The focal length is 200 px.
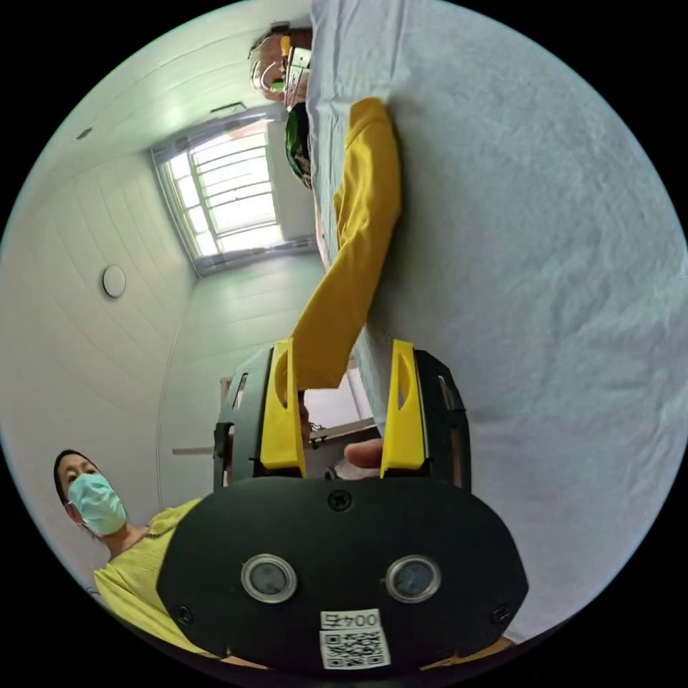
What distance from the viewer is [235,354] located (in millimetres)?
2509

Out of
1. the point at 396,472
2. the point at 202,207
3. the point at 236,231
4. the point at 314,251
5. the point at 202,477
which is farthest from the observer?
the point at 314,251

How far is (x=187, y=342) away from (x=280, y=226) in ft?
8.323

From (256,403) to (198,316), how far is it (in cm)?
367.0

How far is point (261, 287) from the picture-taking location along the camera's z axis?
315.6cm

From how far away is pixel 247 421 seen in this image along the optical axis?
0.072 meters

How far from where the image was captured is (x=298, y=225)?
3164mm

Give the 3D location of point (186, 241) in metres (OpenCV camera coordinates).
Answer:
(-2.866, -1.976, 2.656)

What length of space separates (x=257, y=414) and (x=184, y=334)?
3.597 meters

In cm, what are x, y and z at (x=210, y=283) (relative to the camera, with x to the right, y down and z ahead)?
(-254.6, -126.3, 320.4)

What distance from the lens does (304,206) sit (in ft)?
9.355

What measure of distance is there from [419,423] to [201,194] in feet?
13.177

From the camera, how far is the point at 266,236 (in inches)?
127.91

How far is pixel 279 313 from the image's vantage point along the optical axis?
2.883 metres

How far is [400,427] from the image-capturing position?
0.229 feet

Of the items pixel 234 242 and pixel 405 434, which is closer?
pixel 405 434

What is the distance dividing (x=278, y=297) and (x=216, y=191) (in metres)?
2.136

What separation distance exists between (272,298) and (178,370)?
182.2 centimetres

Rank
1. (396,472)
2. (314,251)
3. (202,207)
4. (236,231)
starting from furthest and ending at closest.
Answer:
1. (314,251)
2. (236,231)
3. (202,207)
4. (396,472)

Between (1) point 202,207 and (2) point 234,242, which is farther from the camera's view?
(2) point 234,242

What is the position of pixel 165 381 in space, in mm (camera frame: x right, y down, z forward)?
(-2569, 460, 2185)

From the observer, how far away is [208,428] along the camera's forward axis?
1965mm

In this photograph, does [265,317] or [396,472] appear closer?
[396,472]
